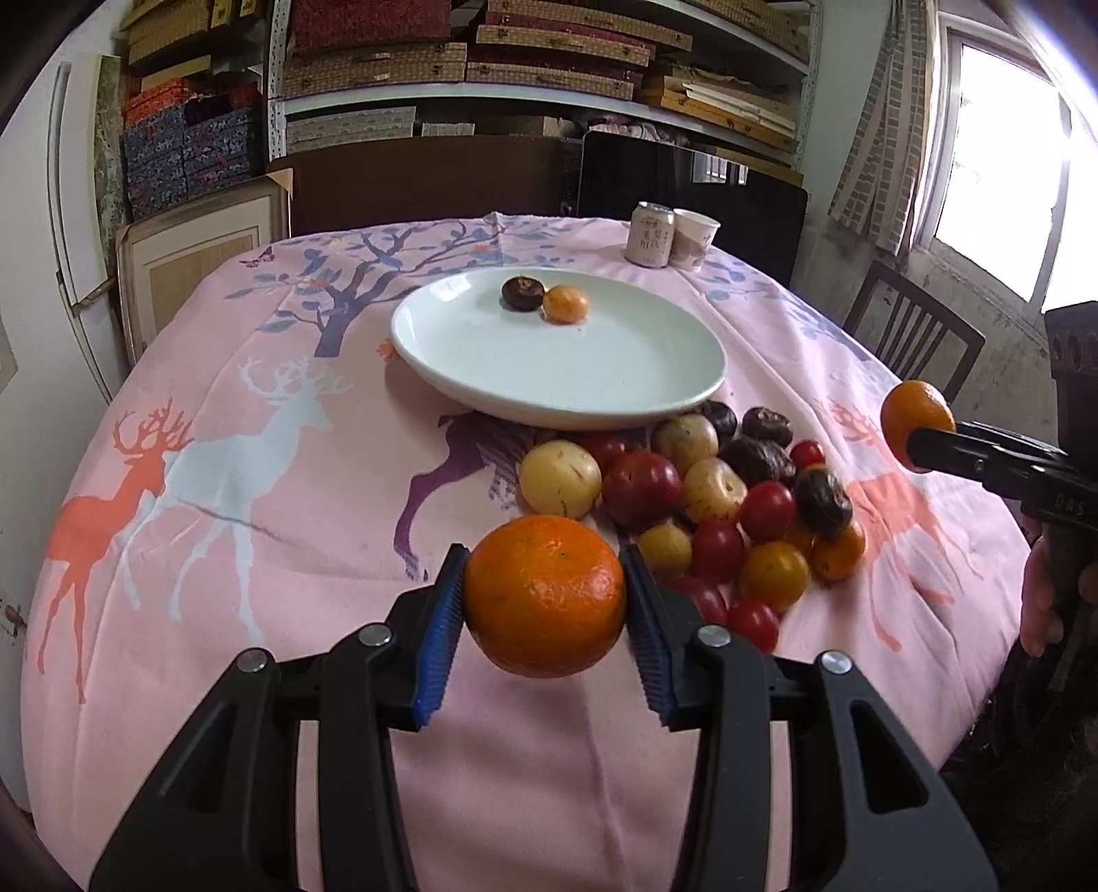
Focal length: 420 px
Can you see whether the white plate or the small orange fruit at pixel (901,410) is farther from the camera?
=> the white plate
Would a 8 cm slot accommodate the large orange at pixel (543,580) widthwise? Answer yes or no.
=> yes
